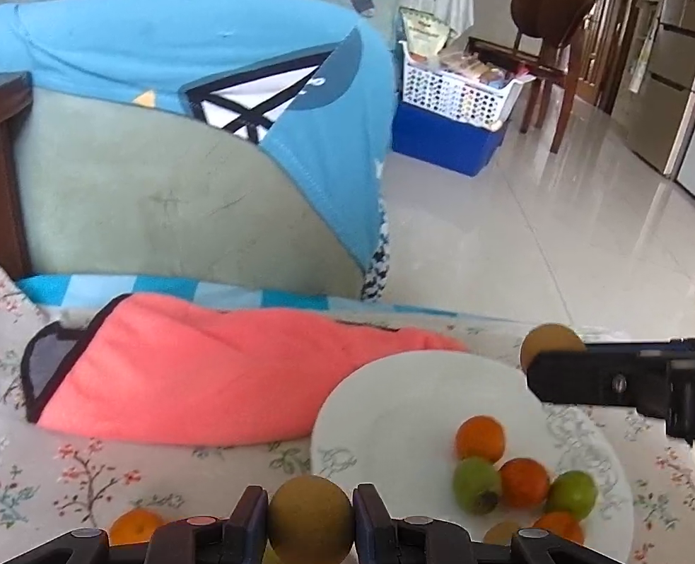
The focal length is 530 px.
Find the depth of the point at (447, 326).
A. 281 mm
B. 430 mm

B. 430 mm

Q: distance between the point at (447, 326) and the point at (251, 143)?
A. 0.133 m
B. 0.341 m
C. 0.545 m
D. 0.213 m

D. 0.213 m

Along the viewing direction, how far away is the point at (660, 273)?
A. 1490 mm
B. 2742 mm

A. 1490 mm

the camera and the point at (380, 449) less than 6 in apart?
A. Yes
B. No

B. No

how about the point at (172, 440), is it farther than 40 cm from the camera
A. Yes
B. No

B. No

